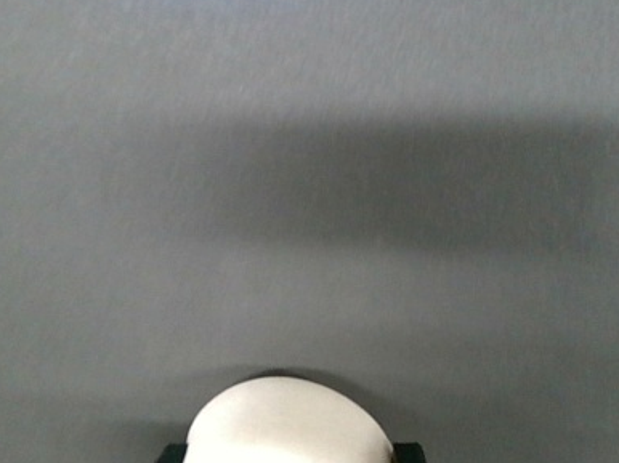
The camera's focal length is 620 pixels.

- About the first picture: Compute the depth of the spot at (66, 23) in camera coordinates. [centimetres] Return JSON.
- {"result_cm": 14.0}
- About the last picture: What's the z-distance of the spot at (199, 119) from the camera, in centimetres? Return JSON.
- {"result_cm": 14.4}
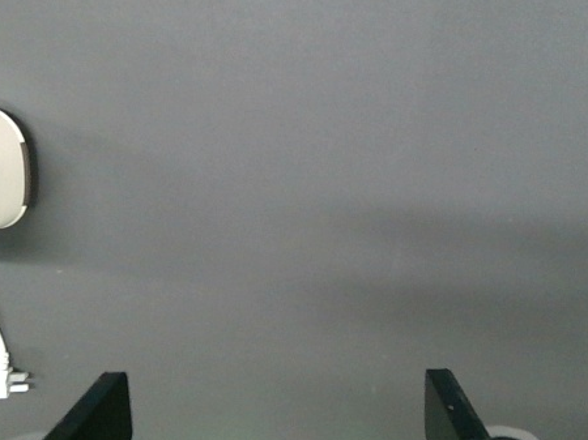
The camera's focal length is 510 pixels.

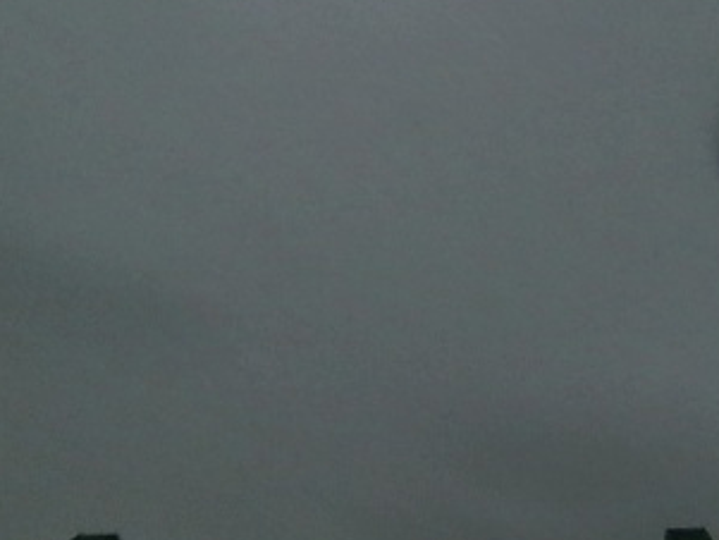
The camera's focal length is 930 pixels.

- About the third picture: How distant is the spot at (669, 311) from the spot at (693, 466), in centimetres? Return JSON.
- {"result_cm": 7.3}
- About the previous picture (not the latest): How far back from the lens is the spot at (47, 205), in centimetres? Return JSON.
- {"result_cm": 56.8}
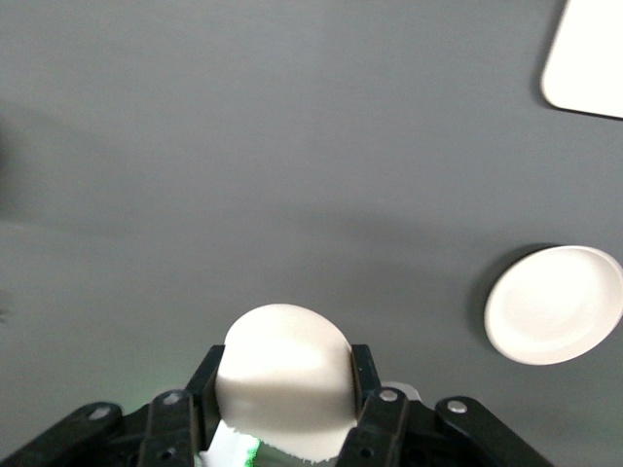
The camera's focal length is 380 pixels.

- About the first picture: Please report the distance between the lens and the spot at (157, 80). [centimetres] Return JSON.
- {"result_cm": 14.2}
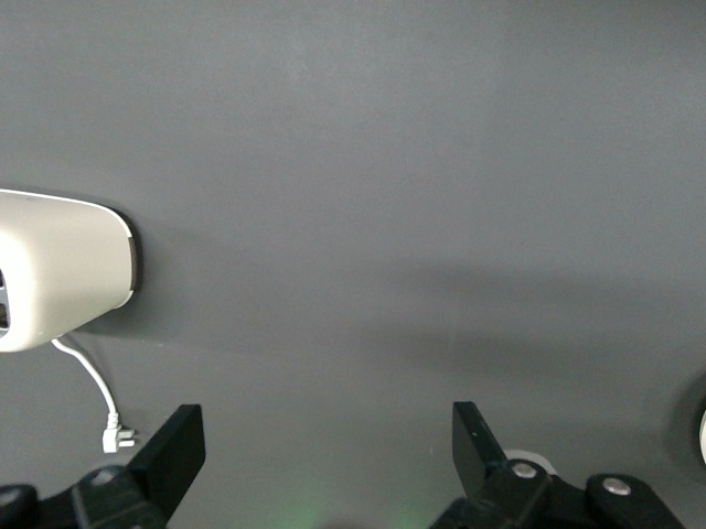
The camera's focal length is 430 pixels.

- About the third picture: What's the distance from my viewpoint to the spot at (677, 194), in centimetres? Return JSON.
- {"result_cm": 39.2}
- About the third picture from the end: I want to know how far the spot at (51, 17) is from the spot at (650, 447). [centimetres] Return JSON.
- {"result_cm": 33.5}
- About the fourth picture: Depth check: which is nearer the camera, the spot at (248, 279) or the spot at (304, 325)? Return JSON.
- {"result": "spot at (304, 325)"}
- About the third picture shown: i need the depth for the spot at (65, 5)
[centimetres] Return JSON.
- {"result_cm": 43.0}
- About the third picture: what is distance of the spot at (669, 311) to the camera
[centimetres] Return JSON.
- {"result_cm": 40.1}
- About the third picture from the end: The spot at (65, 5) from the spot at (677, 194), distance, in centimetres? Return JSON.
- {"result_cm": 28.7}
